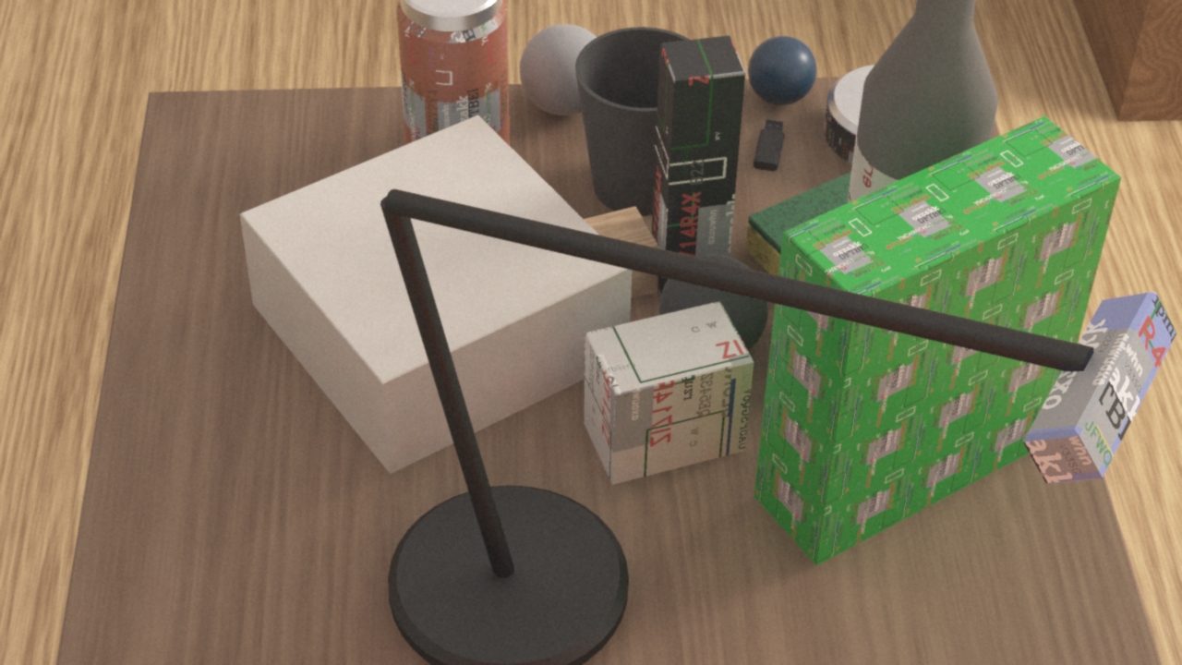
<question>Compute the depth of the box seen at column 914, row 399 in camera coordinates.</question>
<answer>108.2 cm.</answer>
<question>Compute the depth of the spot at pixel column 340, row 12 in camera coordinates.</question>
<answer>269.8 cm.</answer>
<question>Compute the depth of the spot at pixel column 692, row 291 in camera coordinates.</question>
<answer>120.7 cm.</answer>
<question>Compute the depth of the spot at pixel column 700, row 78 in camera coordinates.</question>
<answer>116.7 cm.</answer>
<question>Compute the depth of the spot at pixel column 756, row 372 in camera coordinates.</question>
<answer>124.4 cm.</answer>
